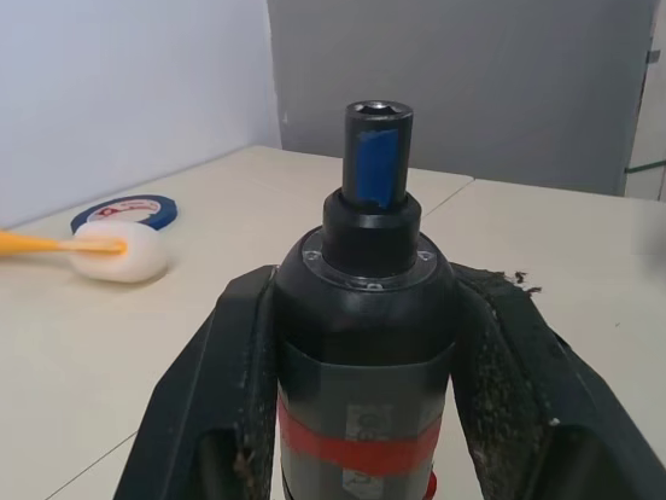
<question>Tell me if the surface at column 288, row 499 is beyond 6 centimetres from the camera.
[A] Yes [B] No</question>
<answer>[A]</answer>
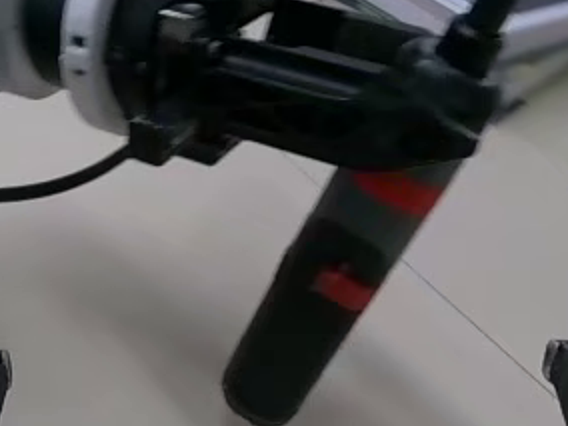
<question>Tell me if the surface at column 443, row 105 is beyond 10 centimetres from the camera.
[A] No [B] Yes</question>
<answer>[B]</answer>
